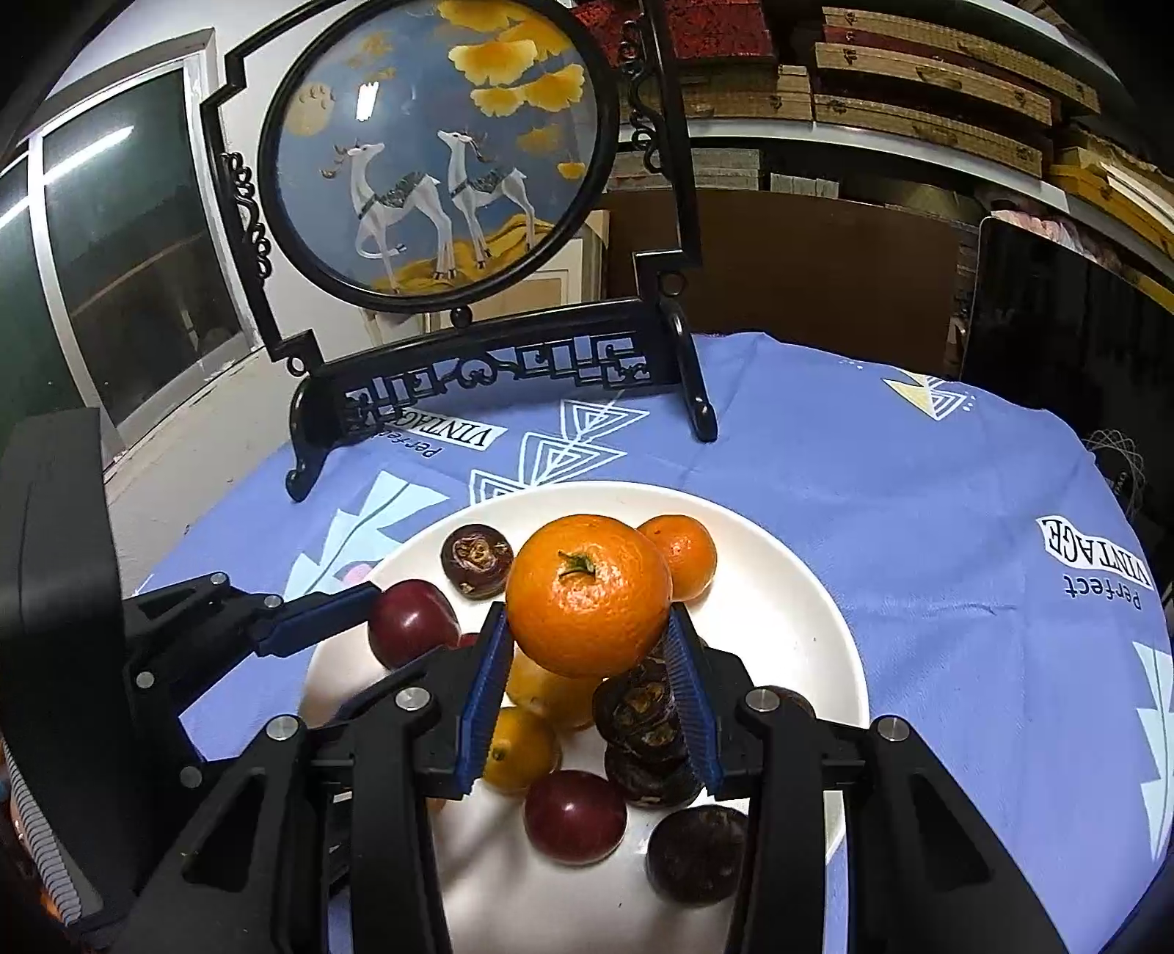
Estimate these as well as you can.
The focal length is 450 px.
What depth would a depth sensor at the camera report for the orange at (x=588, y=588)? 4.0 inches
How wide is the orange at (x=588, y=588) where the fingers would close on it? 1.6 inches
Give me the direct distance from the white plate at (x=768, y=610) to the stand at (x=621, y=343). 10.3 inches
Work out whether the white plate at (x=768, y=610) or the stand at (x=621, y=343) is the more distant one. the stand
